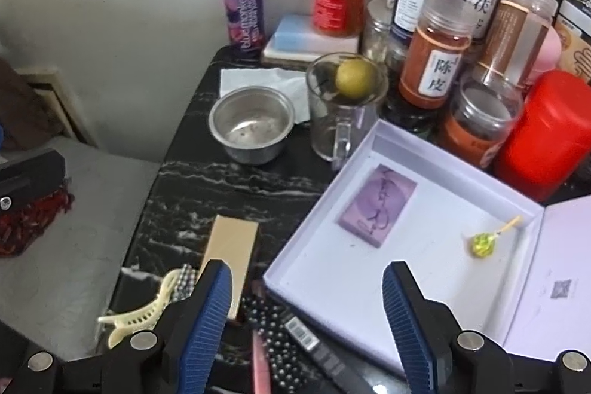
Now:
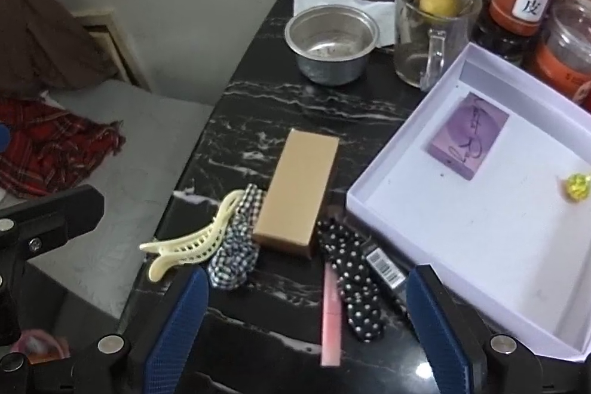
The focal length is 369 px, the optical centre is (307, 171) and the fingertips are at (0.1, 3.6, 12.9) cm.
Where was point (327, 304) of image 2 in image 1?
[256, 363]
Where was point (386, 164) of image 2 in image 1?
[302, 240]
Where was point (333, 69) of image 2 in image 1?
[252, 153]
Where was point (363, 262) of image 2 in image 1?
[281, 330]
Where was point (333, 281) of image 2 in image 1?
[259, 344]
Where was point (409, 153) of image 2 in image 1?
[322, 227]
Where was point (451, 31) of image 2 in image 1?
[356, 118]
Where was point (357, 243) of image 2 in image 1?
[276, 315]
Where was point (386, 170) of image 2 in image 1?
[302, 245]
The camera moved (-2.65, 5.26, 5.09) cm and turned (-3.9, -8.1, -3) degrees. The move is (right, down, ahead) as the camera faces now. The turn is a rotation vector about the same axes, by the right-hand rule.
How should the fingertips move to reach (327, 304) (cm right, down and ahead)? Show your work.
Same point in image 1: (256, 363)
Lens distortion: too large to triangulate
Estimated depth: about 26.7 cm
Right of the camera: about 1.5 cm
Down from the camera: about 10.0 cm
Offset = (right, down, depth) - fingertips = (1.5, 10.0, 26.7) - (0.1, 3.6, 12.9) = (1.4, 6.4, 13.8) cm
Would closing now pinch that exact spot? no
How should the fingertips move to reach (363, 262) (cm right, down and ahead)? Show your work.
Same point in image 1: (281, 330)
Lens distortion: too large to triangulate
Estimated depth: about 26.2 cm
Right of the camera = (x - centre x) * depth / focal length = (363 - 307) * 26.2 / 369 = 4.0 cm
Down from the camera = (y - centre y) * depth / focal length = (262 - 171) * 26.2 / 369 = 6.5 cm
Offset = (right, down, depth) - fingertips = (4.0, 6.5, 26.2) - (0.1, 3.6, 12.9) = (3.9, 2.9, 13.3) cm
Would closing now pinch that exact spot? no
